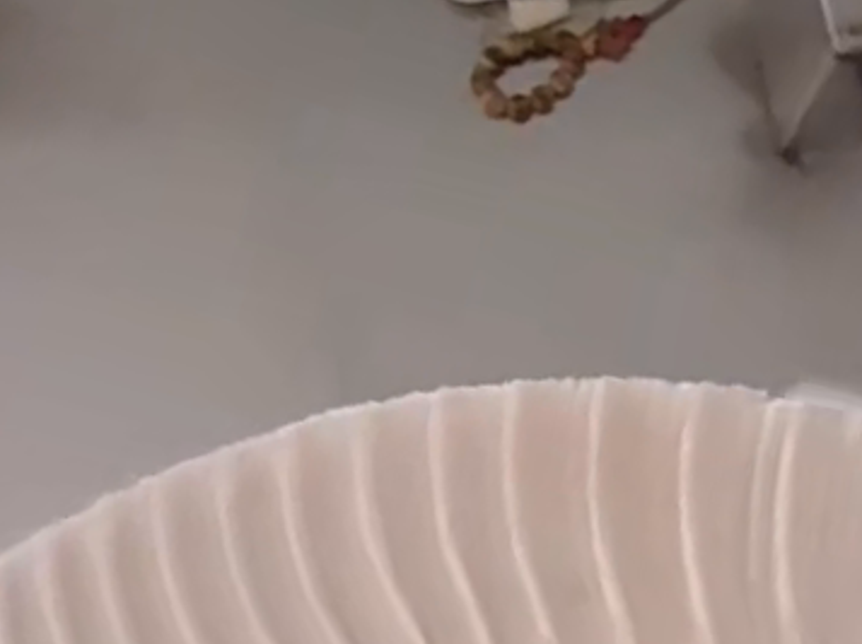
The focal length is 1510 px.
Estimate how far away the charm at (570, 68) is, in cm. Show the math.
Opposite edges: (481, 110), (650, 17)
Real size: about 6.2 cm
Size in the image = sqrt((650 - 481)^2 + (110 - 17)^2) = 193 px
Depth = focal length * real size / size in the image = 1510 * 6.2 / 193 = 48.5 cm
